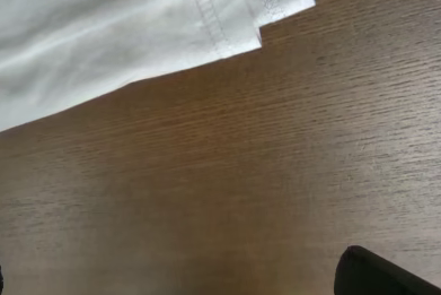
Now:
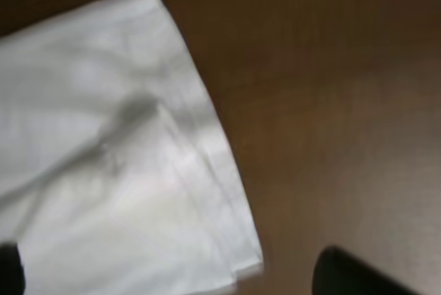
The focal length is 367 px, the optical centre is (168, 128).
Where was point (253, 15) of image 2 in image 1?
out of view
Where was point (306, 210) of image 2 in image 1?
[335, 121]
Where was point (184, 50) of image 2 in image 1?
out of view
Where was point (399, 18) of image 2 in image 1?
out of view
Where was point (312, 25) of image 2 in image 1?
out of view
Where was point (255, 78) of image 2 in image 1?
out of view
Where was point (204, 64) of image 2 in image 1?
out of view
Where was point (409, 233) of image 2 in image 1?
out of view
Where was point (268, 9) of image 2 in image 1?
out of view
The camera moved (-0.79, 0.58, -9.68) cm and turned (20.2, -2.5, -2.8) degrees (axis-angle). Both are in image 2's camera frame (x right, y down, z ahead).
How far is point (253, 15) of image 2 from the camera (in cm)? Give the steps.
Same point in image 1: out of view, so can't triangulate
Estimated depth ≈ 26.6 cm
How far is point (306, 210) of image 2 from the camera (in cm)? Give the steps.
Same point in image 1: (335, 121)
Lens distortion: small
With the camera's turn undone = (335, 121) rotated by (-20.2, 2.5, 2.8) degrees = (363, 266)
Shift in x = 363 - 306 = 57 px
Pixels from centre = 363 - 168 = 195 px
Depth = (focal length × move right - pixels from centre × move ahead) / shift = (367 × (-0.79) - 195 × (-9.68)) / 57 = (-289.93 - (-1887.6)) / 57 = 1597.67 / 57 = 28.0 cm
